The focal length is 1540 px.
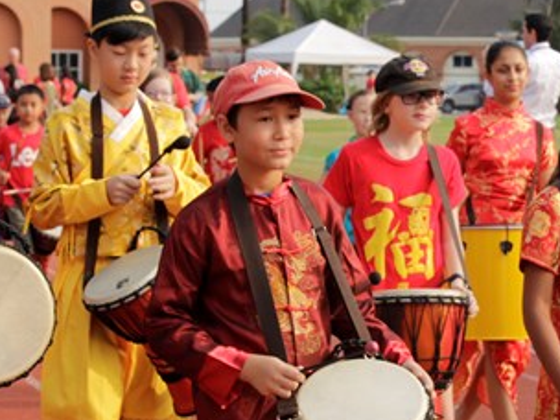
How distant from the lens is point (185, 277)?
4.36 meters

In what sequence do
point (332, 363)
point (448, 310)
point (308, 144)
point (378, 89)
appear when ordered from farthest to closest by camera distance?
1. point (308, 144)
2. point (378, 89)
3. point (448, 310)
4. point (332, 363)

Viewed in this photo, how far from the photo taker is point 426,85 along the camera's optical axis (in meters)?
6.72

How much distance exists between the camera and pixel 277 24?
221ft

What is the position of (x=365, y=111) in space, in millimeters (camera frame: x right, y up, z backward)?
(537, 618, -9650)

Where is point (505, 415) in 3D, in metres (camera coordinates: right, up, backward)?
(1.11, -1.01, -7.51)

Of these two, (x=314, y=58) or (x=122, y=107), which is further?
(x=314, y=58)

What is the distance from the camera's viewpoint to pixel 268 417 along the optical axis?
4261mm

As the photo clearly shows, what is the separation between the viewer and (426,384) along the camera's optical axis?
4224mm

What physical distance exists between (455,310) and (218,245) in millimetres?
1423

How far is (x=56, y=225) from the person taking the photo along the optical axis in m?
5.76

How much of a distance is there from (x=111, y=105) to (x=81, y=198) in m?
0.51

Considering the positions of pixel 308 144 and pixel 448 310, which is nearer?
pixel 448 310

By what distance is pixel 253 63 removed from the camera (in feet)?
15.1

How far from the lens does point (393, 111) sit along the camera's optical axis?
6.81 m

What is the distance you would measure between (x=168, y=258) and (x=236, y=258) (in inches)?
7.6

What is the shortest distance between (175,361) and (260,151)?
65 centimetres

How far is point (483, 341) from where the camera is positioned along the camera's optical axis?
7758 mm

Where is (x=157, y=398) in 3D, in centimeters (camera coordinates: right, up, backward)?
(-46, -71, -587)

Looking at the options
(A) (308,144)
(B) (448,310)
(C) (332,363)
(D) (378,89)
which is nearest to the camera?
(C) (332,363)

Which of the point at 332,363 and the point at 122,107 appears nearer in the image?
the point at 332,363

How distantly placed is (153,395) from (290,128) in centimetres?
178

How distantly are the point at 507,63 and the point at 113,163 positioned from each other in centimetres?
280
